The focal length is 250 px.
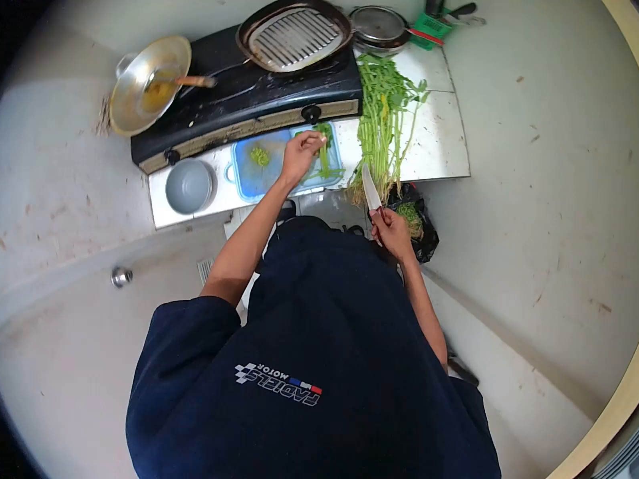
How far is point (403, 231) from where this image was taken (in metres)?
0.54

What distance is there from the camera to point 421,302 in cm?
46.2

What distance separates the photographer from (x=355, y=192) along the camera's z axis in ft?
2.30

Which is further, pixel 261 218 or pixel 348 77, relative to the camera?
pixel 348 77

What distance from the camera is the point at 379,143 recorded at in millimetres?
670

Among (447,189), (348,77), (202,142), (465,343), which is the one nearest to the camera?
(348,77)

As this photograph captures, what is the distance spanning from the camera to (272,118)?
1.967 ft

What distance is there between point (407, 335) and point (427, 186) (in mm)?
954

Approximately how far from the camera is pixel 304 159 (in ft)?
1.67

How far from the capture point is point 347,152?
68.4 centimetres

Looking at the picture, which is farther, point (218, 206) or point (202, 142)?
point (218, 206)

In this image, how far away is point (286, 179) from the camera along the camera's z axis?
1.645ft

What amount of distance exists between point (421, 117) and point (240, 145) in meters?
0.56

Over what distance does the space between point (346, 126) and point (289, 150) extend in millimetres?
251

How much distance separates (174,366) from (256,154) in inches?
23.19

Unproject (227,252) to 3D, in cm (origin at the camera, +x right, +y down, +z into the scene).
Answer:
(-16.4, 2.2, 41.3)

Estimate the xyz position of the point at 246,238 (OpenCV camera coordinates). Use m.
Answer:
(-0.132, -0.003, 0.431)

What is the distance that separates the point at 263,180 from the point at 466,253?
2.346 ft

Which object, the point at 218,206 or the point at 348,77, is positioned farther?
the point at 218,206

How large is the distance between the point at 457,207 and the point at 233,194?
2.534 ft

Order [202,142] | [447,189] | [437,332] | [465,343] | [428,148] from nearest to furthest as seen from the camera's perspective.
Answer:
[437,332], [202,142], [428,148], [465,343], [447,189]

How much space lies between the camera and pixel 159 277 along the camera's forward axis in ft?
2.44

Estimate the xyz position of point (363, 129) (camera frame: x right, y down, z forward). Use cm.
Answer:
(11.9, -31.6, 64.2)
